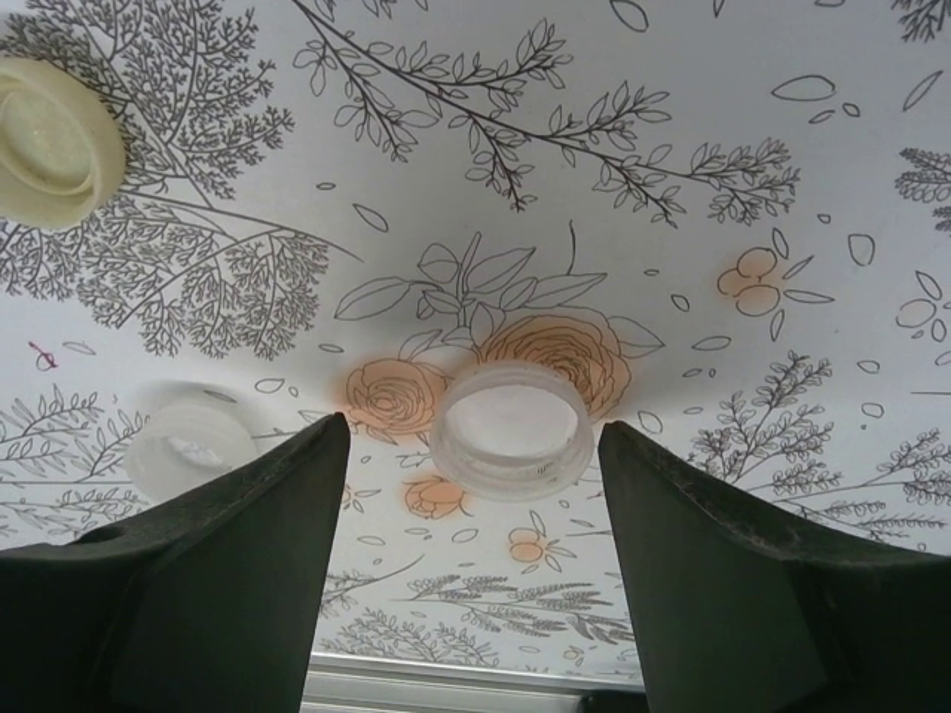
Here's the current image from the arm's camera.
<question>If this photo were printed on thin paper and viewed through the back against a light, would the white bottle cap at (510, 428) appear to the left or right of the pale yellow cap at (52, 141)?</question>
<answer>Left.</answer>
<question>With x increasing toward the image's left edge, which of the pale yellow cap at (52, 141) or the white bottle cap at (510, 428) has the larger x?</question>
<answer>The pale yellow cap.</answer>
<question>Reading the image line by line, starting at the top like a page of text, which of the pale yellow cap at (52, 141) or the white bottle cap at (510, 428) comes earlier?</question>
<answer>The pale yellow cap.</answer>
